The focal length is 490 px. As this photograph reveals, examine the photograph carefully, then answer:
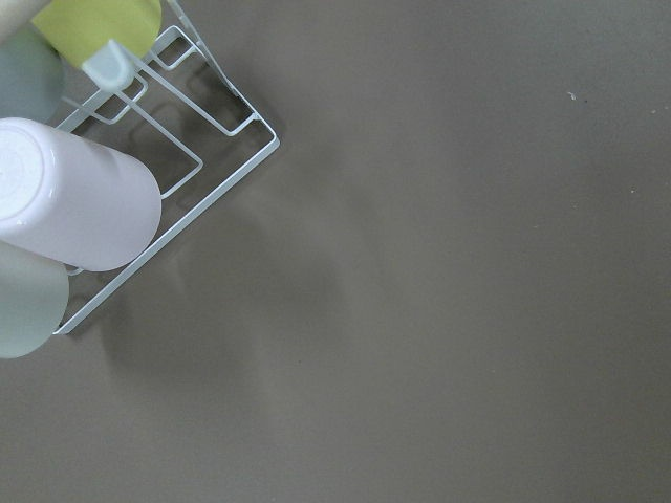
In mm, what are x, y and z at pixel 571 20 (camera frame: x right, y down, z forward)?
(184, -183, 379)

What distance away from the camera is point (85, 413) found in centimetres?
36.7

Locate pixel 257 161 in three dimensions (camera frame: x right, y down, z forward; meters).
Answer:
(-0.061, -0.072, 0.379)

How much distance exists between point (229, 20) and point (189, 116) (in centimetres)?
8.8

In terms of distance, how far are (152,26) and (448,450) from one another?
1.135ft

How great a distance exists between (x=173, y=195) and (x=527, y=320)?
0.28 m

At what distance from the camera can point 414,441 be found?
0.34 meters

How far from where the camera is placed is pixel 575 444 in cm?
33.6

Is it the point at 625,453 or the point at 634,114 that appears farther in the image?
the point at 634,114

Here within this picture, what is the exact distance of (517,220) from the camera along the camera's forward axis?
1.184 ft

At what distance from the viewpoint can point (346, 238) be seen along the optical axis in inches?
14.54

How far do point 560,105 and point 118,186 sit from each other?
31.6cm

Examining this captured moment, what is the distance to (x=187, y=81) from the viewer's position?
395mm

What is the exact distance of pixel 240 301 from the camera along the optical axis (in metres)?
0.37

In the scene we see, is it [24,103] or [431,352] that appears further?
[431,352]

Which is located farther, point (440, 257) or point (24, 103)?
point (440, 257)

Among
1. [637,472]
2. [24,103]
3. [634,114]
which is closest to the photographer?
[24,103]

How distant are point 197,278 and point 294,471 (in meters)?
0.16

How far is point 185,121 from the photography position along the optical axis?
391 millimetres

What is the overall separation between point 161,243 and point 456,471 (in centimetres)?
27.3

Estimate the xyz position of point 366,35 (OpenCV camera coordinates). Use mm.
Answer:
(24, -176, 390)

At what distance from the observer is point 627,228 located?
35.4 cm

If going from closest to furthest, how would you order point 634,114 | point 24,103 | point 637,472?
1. point 24,103
2. point 637,472
3. point 634,114
